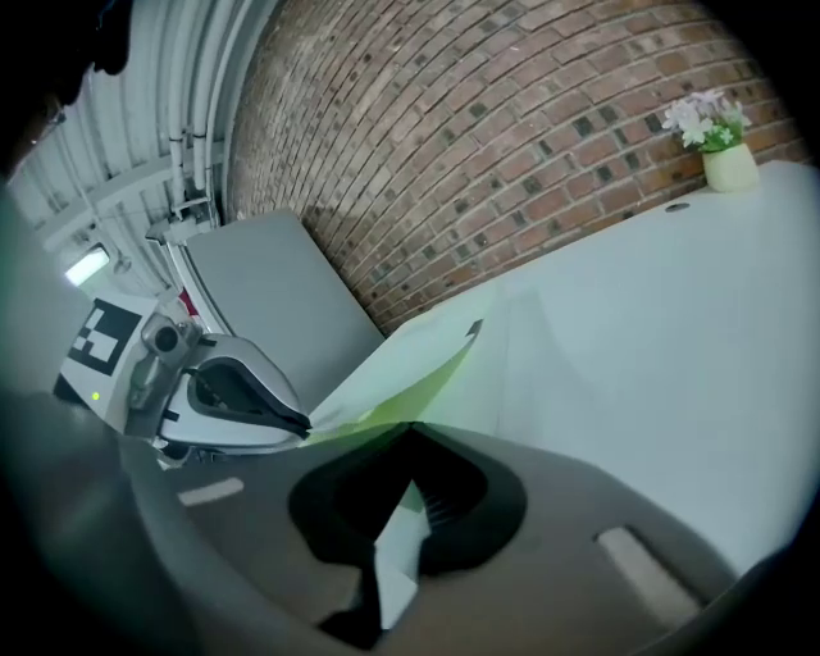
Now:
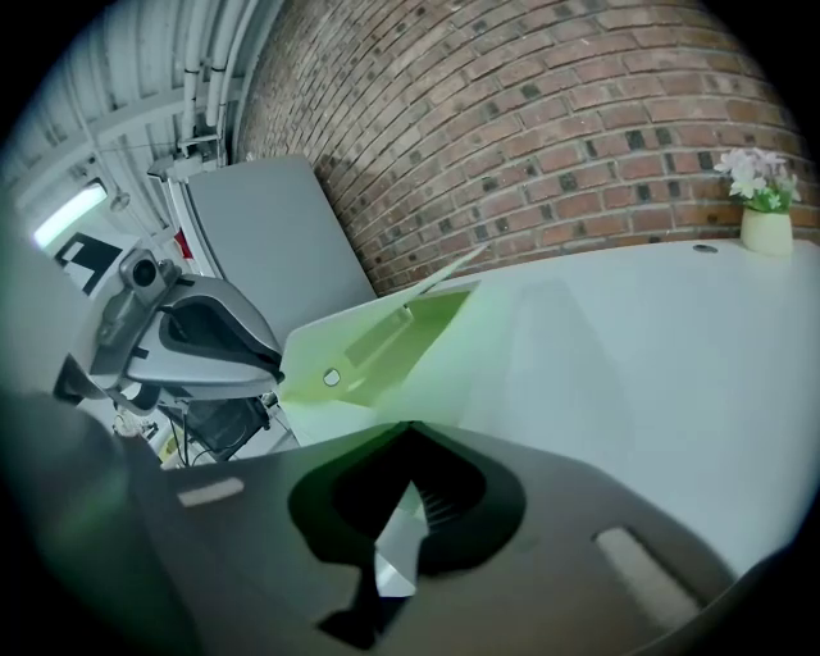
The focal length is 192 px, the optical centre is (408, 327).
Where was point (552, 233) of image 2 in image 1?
[529, 237]
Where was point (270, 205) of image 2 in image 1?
[266, 259]
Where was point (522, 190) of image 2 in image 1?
[491, 203]
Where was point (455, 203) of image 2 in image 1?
[434, 229]
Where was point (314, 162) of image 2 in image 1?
[300, 213]
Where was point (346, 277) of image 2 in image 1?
[347, 318]
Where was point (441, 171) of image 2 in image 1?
[415, 202]
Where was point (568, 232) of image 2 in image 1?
[543, 232]
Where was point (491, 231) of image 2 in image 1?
[472, 248]
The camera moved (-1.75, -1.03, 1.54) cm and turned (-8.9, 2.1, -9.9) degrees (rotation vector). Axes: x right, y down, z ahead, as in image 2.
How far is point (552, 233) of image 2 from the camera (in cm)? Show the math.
Match in image 1: (529, 237)
Lens distortion: too large to triangulate
Estimated depth ~ 39.0 cm
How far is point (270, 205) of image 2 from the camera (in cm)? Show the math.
Match in image 1: (266, 259)
Lens distortion: too large to triangulate
Estimated depth ~ 53.5 cm
